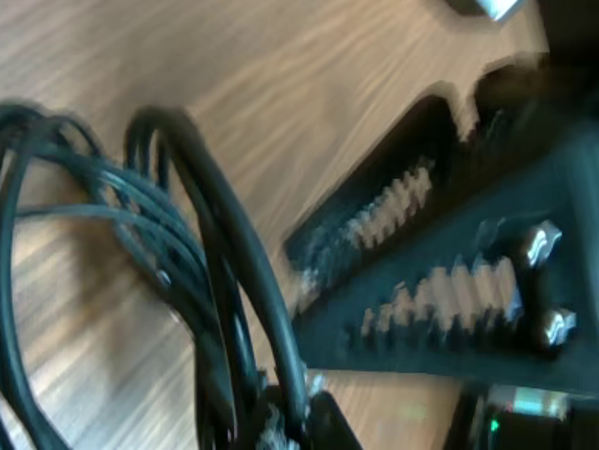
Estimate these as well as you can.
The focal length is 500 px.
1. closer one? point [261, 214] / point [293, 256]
point [293, 256]
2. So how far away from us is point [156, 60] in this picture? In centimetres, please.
23.2
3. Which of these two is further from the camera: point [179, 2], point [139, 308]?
point [179, 2]
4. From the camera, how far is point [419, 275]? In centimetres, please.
11.6
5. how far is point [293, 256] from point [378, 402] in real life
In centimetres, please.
22.6
